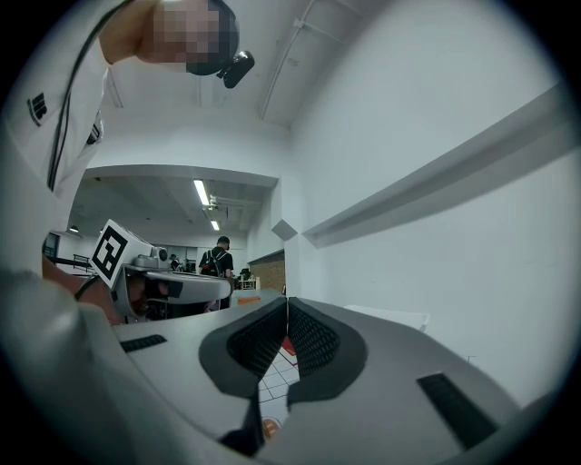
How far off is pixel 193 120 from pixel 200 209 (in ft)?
13.387

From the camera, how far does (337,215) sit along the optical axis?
884 mm

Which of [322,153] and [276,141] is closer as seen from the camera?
[322,153]

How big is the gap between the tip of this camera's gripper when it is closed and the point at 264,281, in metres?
3.511

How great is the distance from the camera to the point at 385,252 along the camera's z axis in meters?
0.681

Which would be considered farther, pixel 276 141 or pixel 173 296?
pixel 276 141

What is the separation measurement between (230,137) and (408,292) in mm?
2179

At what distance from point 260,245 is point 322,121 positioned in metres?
2.964

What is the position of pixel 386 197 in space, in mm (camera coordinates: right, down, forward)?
(525, -178, 637)

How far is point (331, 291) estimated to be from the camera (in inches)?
42.48

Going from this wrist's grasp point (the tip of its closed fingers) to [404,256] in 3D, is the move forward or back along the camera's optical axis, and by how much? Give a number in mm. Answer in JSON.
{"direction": "forward", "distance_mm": 467}

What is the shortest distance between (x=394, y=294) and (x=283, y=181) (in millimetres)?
1387

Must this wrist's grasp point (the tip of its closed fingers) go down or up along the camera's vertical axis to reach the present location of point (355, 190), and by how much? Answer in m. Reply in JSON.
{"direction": "up", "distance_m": 0.284}

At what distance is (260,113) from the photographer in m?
1.610

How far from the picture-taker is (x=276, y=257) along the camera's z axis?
101.81 inches

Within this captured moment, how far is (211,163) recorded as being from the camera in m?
1.241

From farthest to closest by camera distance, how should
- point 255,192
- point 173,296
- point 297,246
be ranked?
point 255,192, point 297,246, point 173,296

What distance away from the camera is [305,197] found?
1289mm

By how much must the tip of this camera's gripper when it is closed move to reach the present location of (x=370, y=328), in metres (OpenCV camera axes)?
(0.049, -0.003, -0.052)

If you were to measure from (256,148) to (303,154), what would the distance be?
62.0 cm

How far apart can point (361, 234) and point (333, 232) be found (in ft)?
0.956

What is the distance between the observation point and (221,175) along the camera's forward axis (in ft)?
4.515

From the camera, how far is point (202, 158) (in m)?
1.214

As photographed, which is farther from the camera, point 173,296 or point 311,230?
point 311,230

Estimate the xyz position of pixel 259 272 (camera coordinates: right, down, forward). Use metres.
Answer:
(-0.929, 1.297, 3.951)

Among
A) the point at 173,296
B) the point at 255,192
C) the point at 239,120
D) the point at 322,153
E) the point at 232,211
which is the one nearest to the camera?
the point at 173,296

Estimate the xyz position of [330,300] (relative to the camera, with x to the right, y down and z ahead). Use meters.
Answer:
(0.357, 0.608, 1.073)
